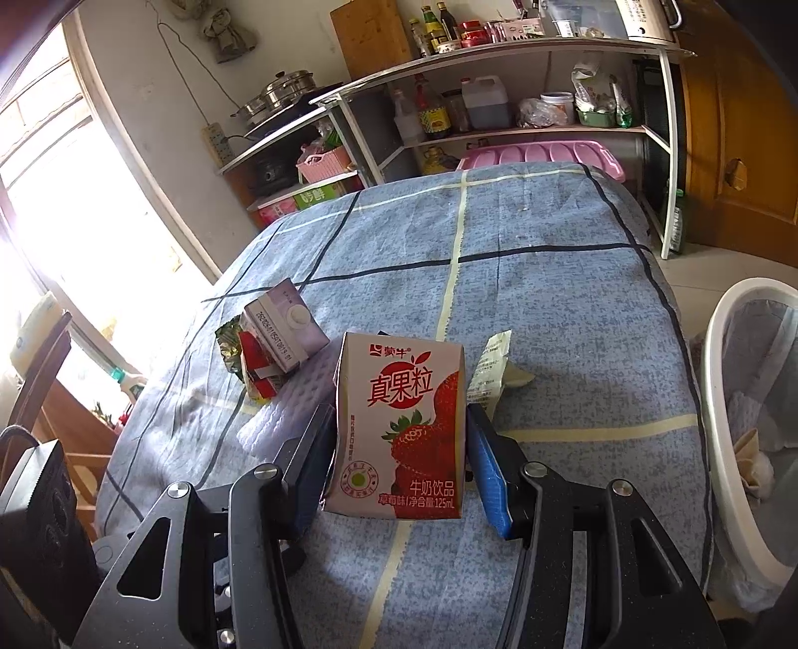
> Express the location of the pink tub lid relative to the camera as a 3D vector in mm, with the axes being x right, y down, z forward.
[631, -613, 742]
